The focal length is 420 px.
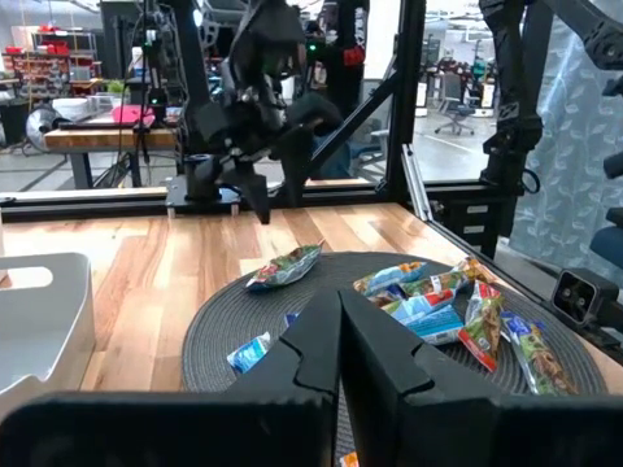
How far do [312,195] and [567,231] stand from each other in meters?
2.302

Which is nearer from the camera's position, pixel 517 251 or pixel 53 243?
pixel 53 243

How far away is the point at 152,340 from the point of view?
0.405 m

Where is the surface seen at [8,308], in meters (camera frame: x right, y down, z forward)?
(-0.291, 0.072, 0.394)

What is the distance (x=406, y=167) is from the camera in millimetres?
800

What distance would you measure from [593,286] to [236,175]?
398mm

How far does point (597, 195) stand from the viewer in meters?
2.346

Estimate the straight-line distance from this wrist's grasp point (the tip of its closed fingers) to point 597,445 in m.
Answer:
0.075

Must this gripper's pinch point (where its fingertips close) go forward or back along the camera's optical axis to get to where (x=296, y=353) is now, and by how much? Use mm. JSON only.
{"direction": "back", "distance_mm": 40}

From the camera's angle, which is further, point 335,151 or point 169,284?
point 335,151

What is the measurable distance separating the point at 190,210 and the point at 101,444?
2.424 feet

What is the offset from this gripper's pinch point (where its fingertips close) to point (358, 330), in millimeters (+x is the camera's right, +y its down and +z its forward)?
(0, -1, -29)

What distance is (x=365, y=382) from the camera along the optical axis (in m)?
0.077

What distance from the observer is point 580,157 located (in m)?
2.426

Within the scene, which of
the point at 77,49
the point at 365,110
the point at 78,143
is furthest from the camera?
the point at 77,49

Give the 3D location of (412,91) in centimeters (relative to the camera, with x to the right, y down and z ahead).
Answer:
(18.6, -26.3, 78.1)

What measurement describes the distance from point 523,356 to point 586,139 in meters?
2.522

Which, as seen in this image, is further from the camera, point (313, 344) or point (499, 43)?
point (499, 43)

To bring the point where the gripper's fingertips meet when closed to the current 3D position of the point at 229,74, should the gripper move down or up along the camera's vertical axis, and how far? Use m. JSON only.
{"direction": "up", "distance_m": 0.199}

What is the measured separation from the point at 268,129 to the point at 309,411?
1.446 ft

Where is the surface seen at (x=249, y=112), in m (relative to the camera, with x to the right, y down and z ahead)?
(-0.066, -0.130, 0.450)

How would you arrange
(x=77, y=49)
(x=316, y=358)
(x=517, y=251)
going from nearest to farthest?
(x=316, y=358) < (x=517, y=251) < (x=77, y=49)

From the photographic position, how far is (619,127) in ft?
7.279

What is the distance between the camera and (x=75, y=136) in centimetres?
170.5

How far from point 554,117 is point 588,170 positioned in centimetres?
38.5

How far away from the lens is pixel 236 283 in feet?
1.668

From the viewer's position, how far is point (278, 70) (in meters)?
0.466
